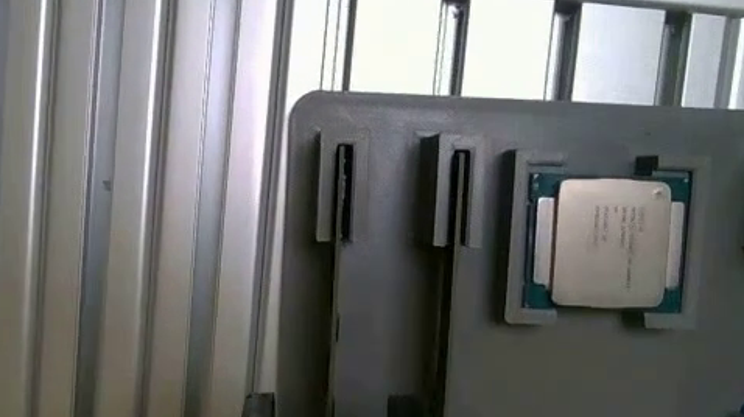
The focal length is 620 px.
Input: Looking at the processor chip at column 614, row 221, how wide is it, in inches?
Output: 1.5
